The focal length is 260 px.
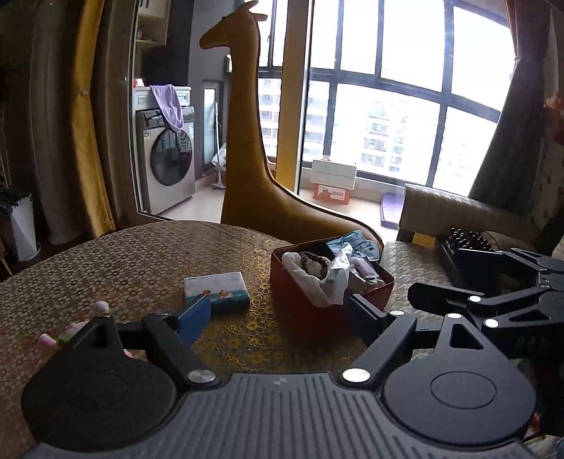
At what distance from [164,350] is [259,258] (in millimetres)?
534

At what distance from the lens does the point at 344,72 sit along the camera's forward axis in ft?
7.021

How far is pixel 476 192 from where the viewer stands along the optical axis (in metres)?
0.795

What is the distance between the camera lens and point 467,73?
5.516 ft

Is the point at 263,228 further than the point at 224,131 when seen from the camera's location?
No

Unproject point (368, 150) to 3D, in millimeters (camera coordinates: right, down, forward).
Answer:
(879, -829, 2424)

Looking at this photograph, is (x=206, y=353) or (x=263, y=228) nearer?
(x=206, y=353)

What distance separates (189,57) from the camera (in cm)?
180.2

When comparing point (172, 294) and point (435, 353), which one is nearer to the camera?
point (435, 353)

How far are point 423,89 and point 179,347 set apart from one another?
2.720 meters

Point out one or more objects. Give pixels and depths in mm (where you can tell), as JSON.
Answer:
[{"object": "blue-printed pouch", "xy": [356, 244]}, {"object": "tissue pack", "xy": [217, 290], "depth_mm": 461}]

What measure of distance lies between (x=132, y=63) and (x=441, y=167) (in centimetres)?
274.7

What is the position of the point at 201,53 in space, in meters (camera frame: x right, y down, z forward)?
(-0.720, -1.658, 1.920)

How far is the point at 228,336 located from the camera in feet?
1.302

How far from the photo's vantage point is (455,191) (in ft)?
7.424

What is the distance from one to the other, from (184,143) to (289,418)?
2266mm

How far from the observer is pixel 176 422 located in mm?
41

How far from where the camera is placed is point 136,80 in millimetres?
1374
